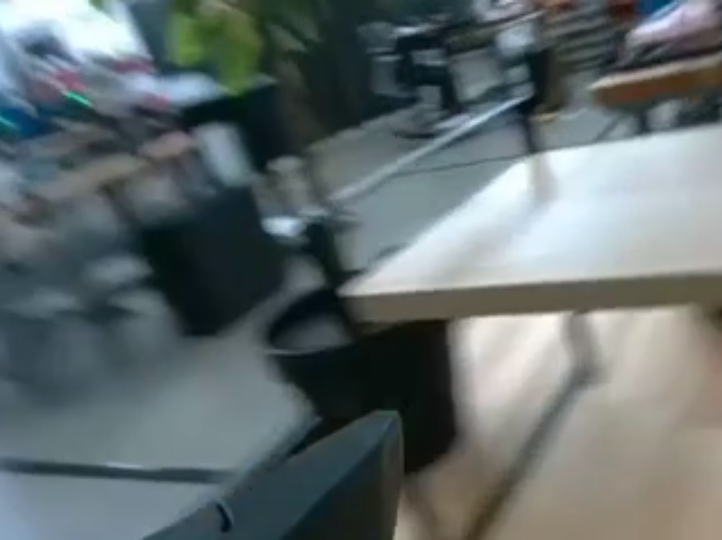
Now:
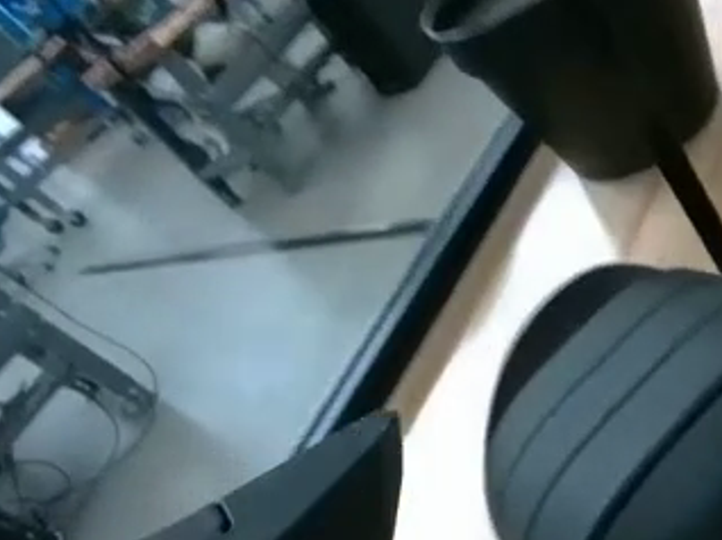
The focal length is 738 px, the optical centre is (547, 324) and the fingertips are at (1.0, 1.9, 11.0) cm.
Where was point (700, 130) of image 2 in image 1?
[441, 456]
